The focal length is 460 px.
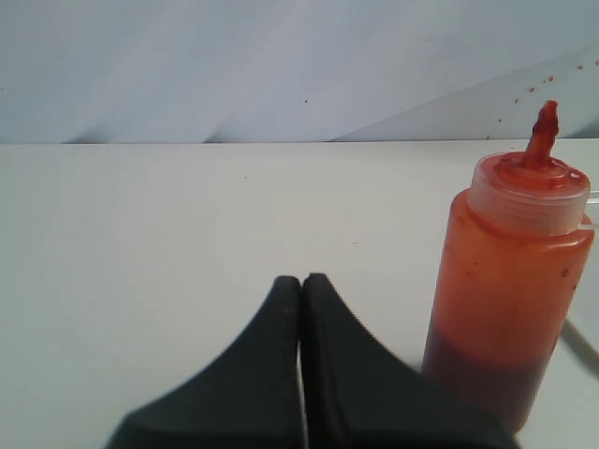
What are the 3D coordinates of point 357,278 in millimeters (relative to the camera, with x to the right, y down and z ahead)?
(54, 68, 419)

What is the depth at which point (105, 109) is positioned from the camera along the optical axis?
661 millimetres

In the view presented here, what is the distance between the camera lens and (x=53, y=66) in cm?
62.6

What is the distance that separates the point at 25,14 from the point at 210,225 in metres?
0.373

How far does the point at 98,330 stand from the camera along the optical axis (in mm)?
369

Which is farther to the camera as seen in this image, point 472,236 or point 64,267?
point 64,267

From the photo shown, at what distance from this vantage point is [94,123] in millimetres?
673

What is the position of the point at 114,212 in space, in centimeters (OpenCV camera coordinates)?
(-20.7, 1.0, 52.3)

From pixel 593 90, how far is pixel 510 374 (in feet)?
1.833

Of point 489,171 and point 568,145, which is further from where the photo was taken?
point 568,145

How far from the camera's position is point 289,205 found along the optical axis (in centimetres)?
53.3

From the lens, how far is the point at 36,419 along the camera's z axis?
30.2cm

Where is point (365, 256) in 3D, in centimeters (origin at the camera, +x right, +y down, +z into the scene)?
(6.6, 5.2, 44.8)

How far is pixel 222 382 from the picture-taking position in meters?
0.071

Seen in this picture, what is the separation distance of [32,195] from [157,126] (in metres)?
0.192

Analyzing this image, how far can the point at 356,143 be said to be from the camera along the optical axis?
68.5 cm

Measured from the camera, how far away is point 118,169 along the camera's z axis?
617 millimetres

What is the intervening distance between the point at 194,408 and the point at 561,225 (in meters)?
0.204

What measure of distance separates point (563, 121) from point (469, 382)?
54.9cm

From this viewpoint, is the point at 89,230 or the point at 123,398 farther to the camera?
the point at 89,230

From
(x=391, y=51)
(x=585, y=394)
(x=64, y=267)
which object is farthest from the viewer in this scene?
(x=391, y=51)

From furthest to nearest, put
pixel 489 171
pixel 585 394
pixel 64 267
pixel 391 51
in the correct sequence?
pixel 391 51, pixel 64 267, pixel 585 394, pixel 489 171

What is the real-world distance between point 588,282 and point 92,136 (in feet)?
2.118
